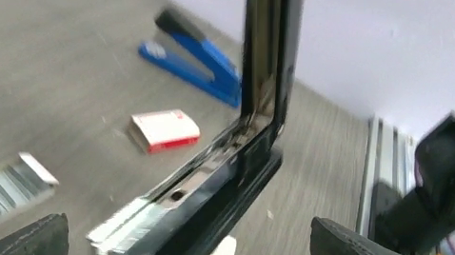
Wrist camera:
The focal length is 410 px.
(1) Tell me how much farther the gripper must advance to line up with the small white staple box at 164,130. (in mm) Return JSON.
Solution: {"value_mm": 222}
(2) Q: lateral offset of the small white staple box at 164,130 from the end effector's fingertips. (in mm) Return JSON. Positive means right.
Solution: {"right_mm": -29}
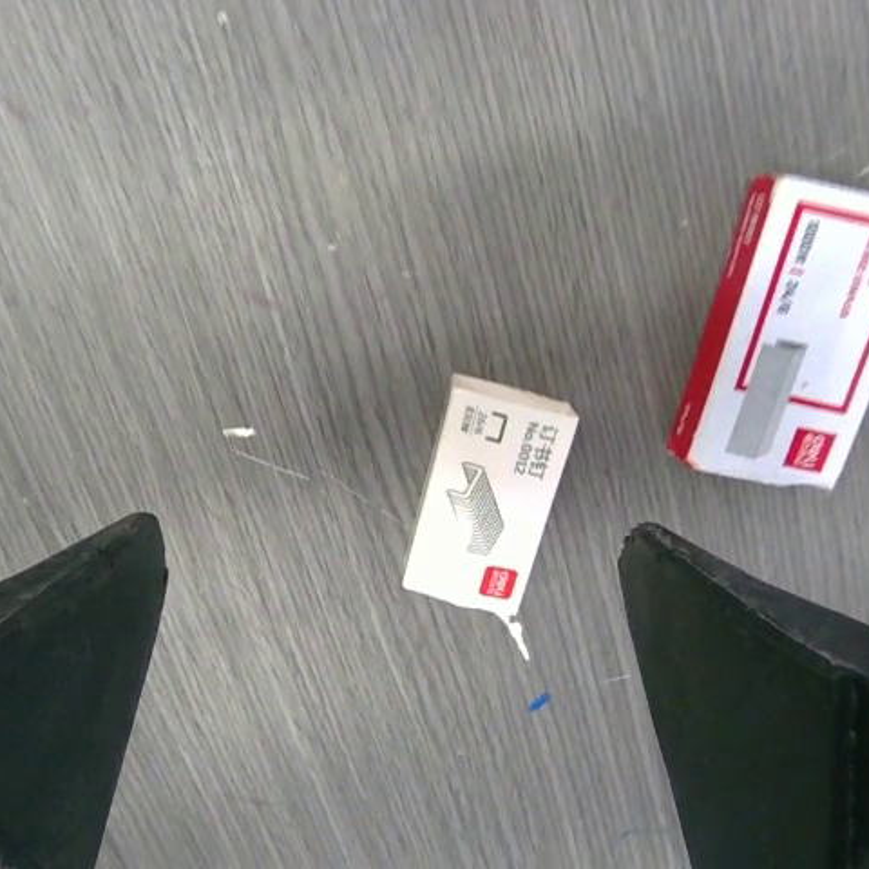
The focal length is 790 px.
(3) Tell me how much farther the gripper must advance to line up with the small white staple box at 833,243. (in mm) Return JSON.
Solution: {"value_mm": 59}
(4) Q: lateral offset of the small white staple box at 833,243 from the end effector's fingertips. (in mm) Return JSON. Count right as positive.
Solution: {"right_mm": 96}
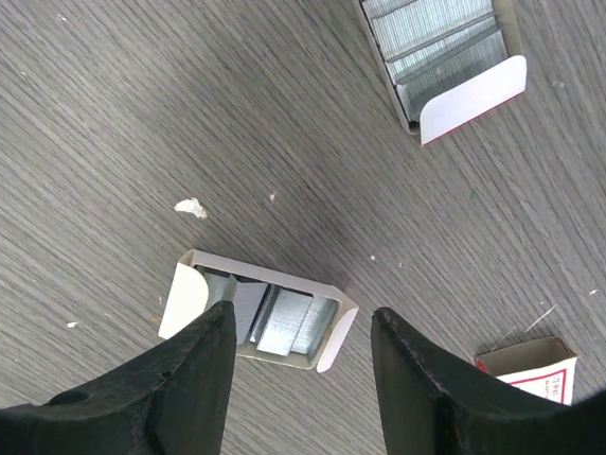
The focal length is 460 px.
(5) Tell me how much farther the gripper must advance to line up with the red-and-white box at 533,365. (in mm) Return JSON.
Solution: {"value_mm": 6}
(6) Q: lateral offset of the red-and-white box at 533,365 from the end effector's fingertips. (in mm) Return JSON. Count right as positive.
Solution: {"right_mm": 96}
